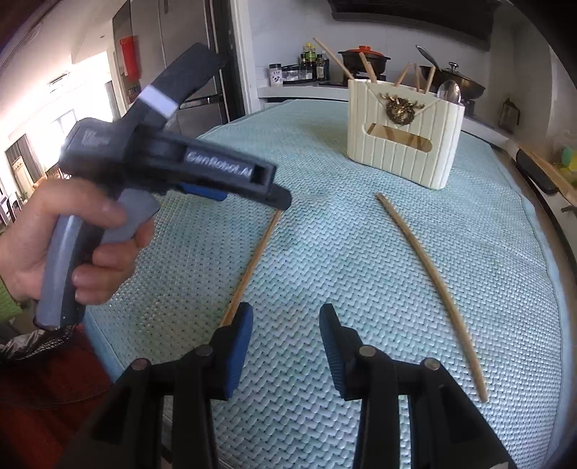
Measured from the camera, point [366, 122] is 248mm away.
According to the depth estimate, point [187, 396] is 50mm from the camera.
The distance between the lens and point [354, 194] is 242mm.
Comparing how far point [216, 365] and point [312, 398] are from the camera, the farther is point [312, 398].
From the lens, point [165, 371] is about 63mm away.
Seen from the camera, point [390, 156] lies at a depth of 258mm.
